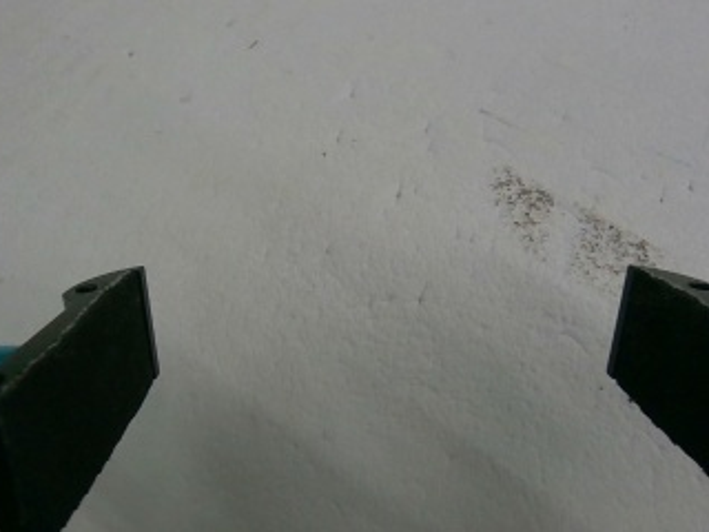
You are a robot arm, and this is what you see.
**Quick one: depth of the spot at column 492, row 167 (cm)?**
15.2 cm

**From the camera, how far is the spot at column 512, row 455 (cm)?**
11.7 cm

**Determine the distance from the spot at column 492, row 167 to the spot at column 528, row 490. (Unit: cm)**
9.1 cm

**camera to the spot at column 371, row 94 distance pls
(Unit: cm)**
16.3 cm

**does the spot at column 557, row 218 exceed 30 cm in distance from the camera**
No

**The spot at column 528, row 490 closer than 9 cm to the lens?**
No

